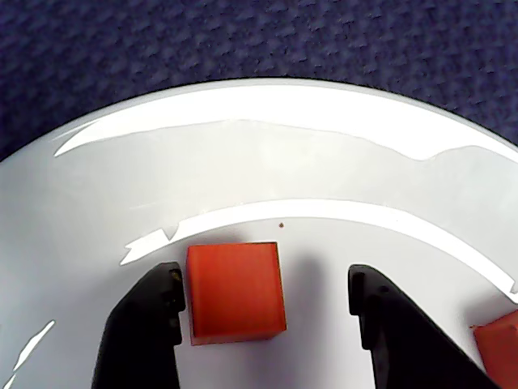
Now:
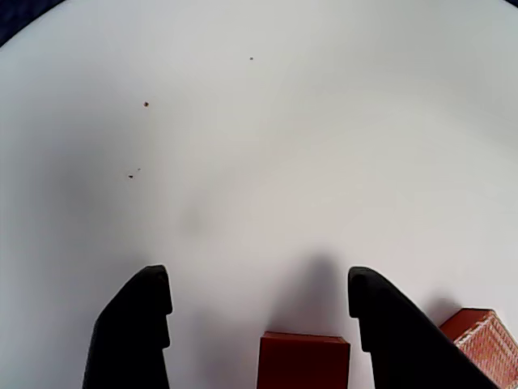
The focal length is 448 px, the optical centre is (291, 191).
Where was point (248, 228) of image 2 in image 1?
[345, 368]
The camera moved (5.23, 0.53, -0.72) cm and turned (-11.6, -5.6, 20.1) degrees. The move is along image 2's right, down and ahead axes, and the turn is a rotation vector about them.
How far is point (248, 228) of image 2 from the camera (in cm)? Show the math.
Match in image 1: (345, 368)
Lens distortion: too large to triangulate
Depth ≈ 13.1 cm
